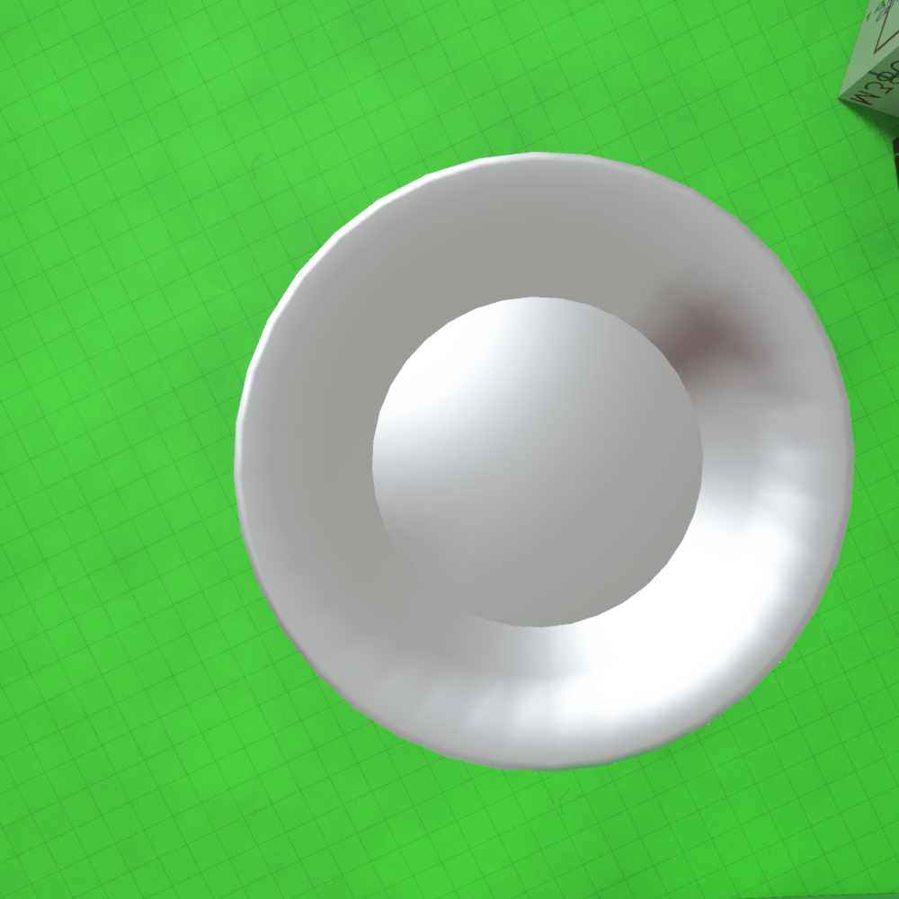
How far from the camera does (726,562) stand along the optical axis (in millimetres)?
263

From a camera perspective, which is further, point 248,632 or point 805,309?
point 248,632

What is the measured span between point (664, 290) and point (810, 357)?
5.4 cm

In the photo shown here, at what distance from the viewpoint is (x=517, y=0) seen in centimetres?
26.7

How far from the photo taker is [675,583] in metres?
0.267

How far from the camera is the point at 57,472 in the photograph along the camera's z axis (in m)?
0.272

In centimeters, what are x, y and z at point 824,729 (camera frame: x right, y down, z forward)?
(14.1, 10.5, 27.5)

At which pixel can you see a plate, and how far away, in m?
(544, 461), 0.268 m

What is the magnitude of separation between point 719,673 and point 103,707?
22.6 cm

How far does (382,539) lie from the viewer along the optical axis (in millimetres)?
268

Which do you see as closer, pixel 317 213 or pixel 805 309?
pixel 805 309

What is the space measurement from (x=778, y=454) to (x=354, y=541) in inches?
6.06

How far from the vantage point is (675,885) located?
0.908 ft

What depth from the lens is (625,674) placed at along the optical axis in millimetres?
262

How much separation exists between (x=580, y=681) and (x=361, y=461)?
0.366 feet

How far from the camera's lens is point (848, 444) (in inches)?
9.82

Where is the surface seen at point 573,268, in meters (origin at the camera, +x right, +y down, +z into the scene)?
(0.044, -0.065, 0.262)
